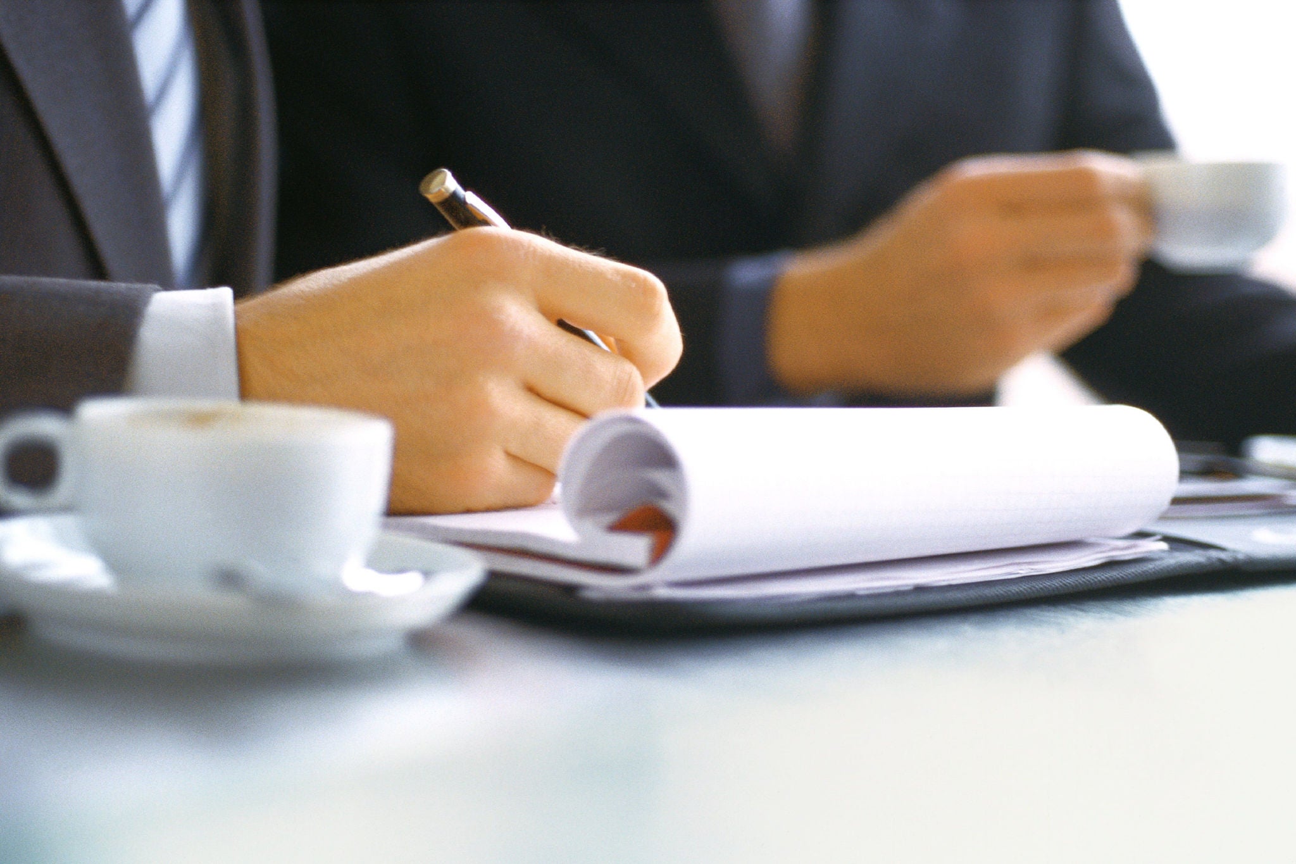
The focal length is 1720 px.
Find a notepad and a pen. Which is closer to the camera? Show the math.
Notepad: pixel (829, 496), depth: about 45.7 cm
Pen: pixel (483, 218), depth: about 58.7 cm
Depths: 45.7 < 58.7
Answer: notepad
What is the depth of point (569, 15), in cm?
112.0
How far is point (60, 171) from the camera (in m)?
0.74
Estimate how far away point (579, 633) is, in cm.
45.2
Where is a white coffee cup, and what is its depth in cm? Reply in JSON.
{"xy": [1212, 210], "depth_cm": 80.9}
